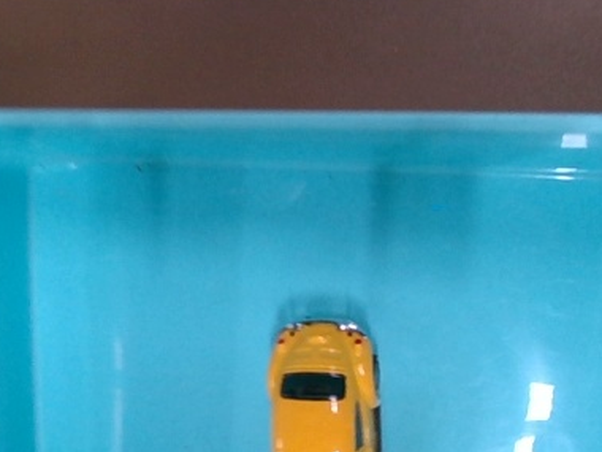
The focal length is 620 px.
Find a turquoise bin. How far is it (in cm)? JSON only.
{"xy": [62, 289], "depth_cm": 30.4}
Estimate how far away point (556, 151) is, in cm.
21.1
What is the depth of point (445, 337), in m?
0.255
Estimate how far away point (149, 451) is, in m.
0.307
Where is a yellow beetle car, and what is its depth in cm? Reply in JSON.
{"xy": [323, 365], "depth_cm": 24.4}
